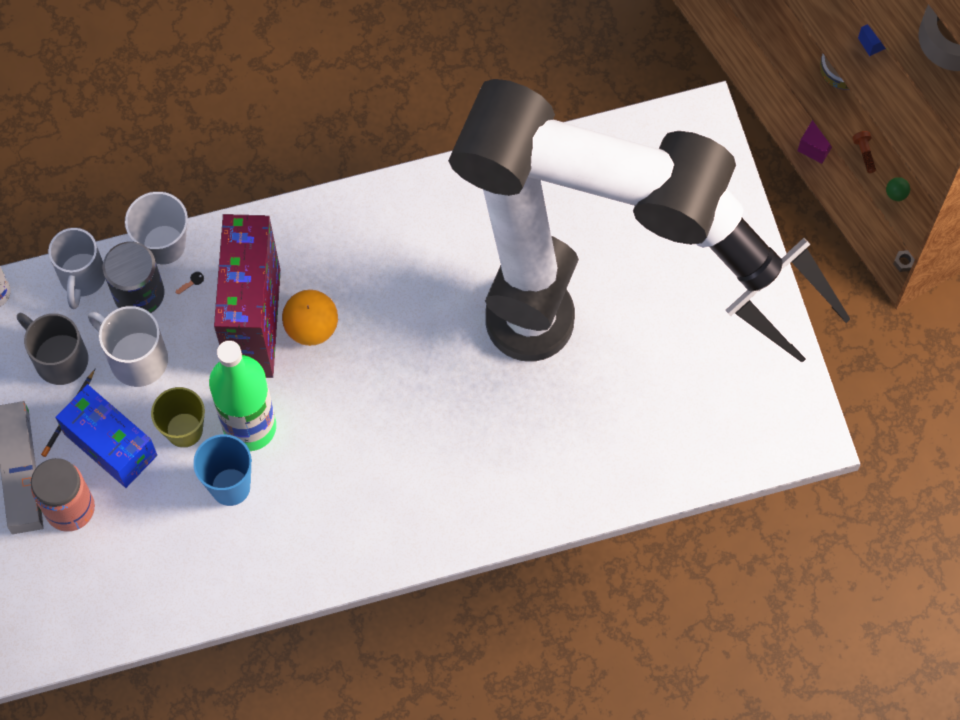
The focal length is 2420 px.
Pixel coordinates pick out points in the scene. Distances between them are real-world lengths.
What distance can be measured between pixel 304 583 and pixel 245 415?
0.257 meters

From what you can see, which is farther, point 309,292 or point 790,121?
point 790,121

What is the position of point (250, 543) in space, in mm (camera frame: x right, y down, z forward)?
(-318, 254, 3355)

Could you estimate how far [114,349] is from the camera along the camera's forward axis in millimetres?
3450

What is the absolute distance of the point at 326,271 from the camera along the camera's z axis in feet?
11.468

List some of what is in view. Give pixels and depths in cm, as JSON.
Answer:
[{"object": "jar", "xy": [62, 494], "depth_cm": 324.5}, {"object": "box", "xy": [106, 436], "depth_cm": 332.8}]

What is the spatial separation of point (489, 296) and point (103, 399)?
0.555 meters

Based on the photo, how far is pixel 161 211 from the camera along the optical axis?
137.06 inches

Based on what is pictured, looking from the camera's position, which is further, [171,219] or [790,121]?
[790,121]

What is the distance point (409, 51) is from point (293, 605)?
1.372 metres

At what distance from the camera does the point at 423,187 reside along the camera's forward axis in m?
3.541

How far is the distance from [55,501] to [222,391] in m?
0.273

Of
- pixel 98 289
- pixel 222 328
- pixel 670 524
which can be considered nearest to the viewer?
pixel 222 328

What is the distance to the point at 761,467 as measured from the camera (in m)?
3.393

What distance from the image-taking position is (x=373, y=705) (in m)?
3.949

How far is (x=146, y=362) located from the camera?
336.0cm

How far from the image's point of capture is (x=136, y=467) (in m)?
3.359

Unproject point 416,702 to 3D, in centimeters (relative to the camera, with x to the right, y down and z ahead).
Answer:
(-10.4, 55.9, 395.0)
